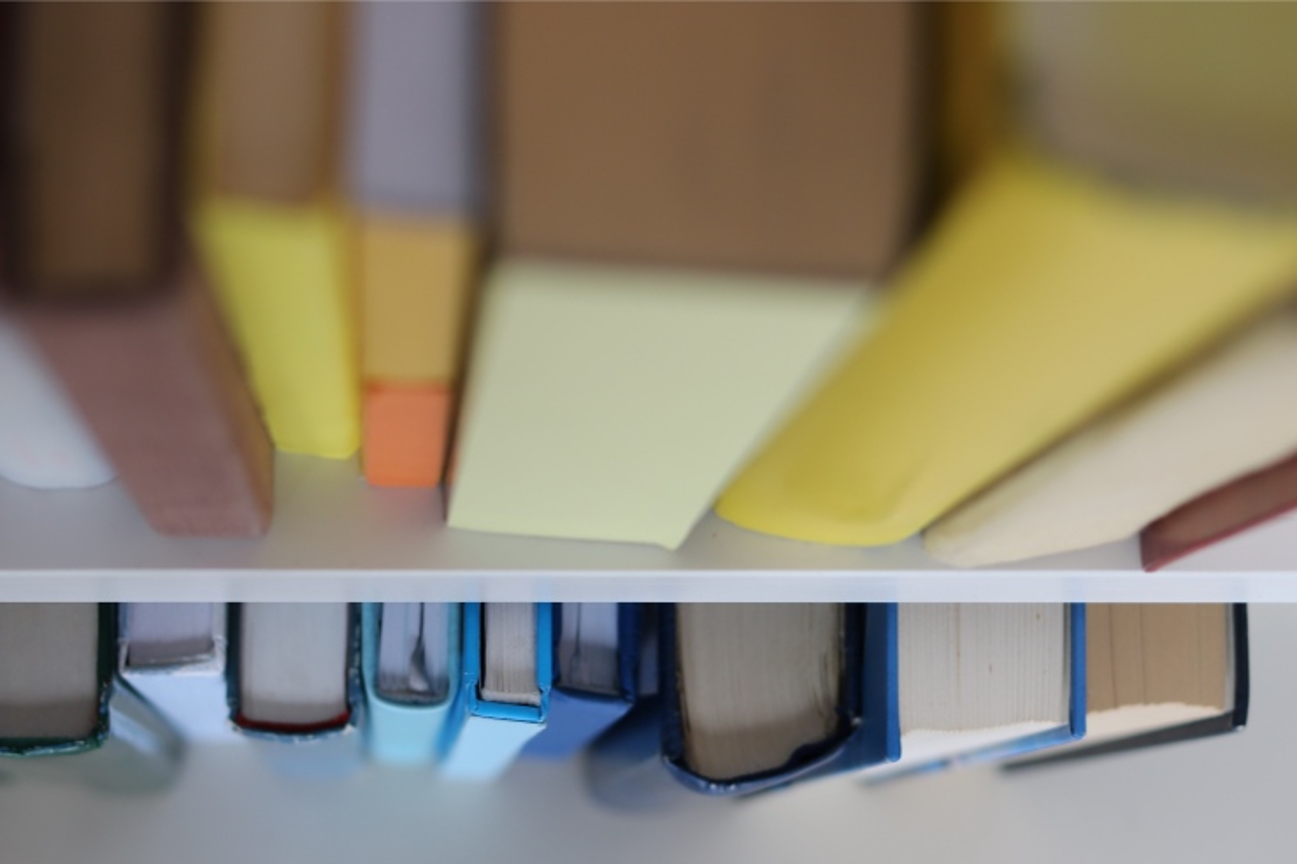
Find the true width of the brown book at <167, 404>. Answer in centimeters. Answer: 2.5 centimeters
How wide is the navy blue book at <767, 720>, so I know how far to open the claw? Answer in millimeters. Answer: 52 millimeters
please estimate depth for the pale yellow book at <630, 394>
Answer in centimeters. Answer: 22.2 centimeters
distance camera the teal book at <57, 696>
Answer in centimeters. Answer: 37.9 centimeters
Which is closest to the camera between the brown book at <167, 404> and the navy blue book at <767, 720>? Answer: the brown book
